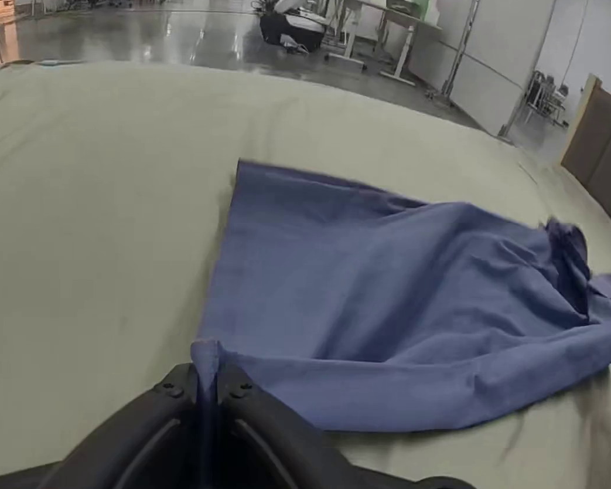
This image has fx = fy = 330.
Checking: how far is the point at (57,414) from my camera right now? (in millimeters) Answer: about 149 mm
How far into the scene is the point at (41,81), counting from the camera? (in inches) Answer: about 19.1 in
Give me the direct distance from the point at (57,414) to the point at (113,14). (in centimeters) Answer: about 576.2 cm
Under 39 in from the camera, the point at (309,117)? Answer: yes
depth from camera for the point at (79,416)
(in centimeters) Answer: about 15.5 cm
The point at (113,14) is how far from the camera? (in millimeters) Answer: about 3706 mm
